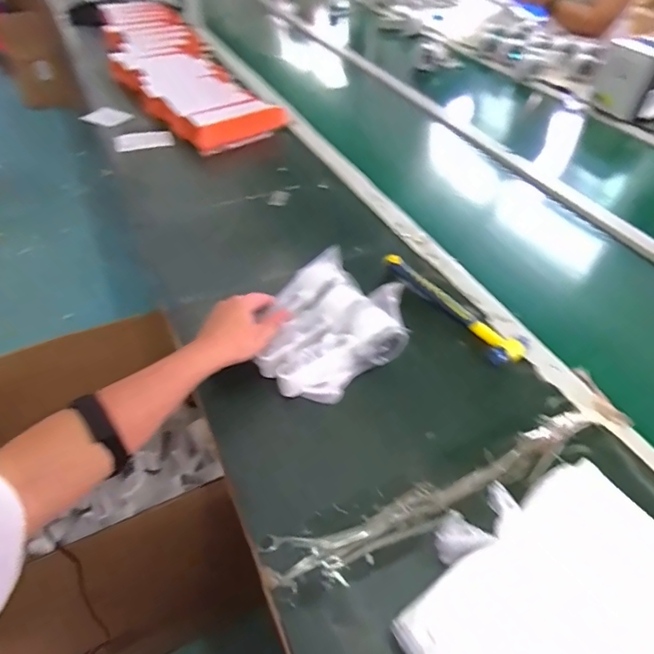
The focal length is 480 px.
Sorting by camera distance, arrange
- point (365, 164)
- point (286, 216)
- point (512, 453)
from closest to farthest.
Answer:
point (512, 453) → point (286, 216) → point (365, 164)

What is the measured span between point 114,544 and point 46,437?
0.922 ft

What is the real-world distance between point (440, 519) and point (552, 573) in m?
0.106

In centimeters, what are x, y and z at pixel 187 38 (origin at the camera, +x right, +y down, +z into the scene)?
(-44.6, -92.3, 154.0)

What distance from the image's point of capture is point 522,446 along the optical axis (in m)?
0.541

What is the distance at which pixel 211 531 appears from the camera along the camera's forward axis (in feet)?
2.223

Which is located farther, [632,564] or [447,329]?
[447,329]

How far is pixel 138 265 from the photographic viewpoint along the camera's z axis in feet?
4.992

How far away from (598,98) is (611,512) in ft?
3.693

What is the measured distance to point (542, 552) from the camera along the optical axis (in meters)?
0.426

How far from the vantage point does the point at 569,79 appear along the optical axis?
132.6 centimetres

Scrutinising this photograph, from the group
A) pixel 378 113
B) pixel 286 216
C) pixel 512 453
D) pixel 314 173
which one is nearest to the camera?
pixel 512 453

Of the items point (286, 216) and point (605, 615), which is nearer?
point (605, 615)

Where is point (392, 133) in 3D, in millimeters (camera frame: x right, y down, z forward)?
(272, -808, 2012)

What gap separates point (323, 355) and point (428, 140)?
1.709 meters

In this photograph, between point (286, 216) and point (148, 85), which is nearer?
point (148, 85)

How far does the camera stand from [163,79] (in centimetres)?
119.8

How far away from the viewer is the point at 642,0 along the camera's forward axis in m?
1.642

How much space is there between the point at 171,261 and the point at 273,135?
62.6 centimetres

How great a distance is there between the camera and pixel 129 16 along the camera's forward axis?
5.014ft

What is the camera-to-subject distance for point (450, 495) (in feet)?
1.649

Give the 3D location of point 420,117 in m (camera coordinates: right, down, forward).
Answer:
(0.382, -0.854, 1.966)

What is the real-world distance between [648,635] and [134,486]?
80.0 centimetres
